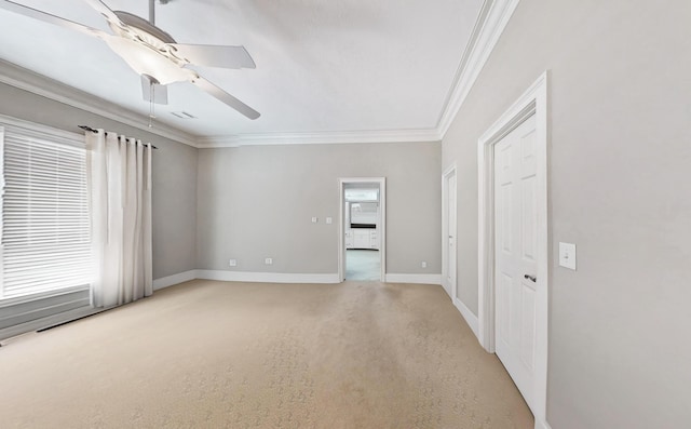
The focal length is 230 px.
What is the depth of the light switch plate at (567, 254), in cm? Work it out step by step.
Opposite edges: (567, 242), (567, 268)
Real size ≈ 11.8 cm
Size in pixels = 268 - 242 = 26 px
Depth = focal length · real size / size in pixels = 230 · 11.8 / 26 = 104.4 cm
